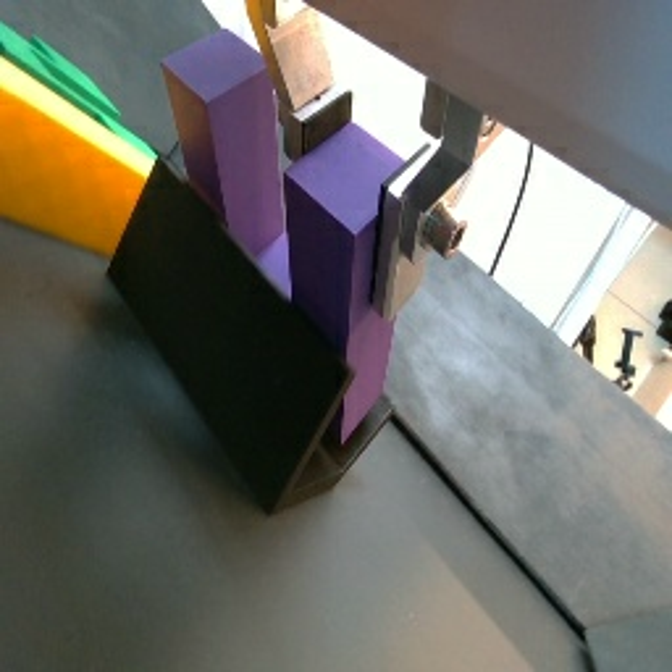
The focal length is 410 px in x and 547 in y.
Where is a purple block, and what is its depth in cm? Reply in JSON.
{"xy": [221, 93], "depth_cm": 14.2}
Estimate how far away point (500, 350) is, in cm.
41.4
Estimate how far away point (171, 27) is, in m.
0.513
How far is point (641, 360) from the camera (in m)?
4.026
